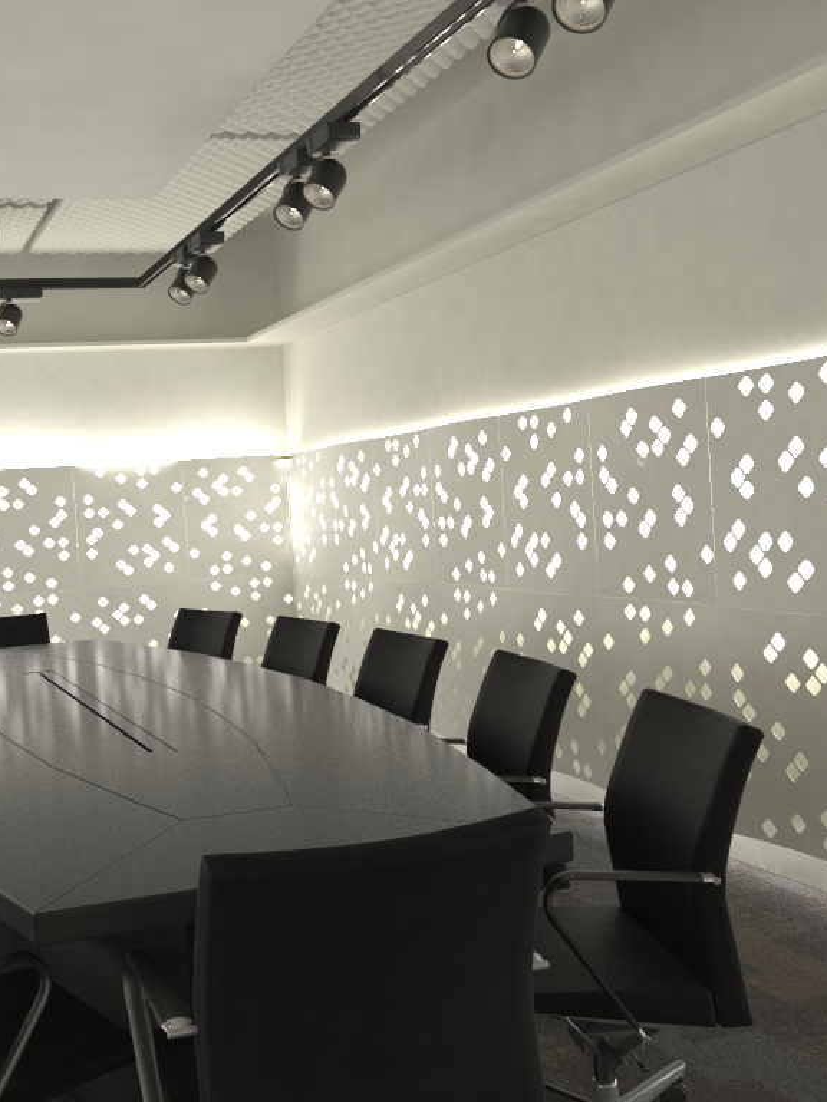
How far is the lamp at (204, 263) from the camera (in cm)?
438.1
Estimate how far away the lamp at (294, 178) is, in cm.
346.3
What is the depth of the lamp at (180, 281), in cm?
459.5
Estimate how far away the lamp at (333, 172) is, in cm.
324.9
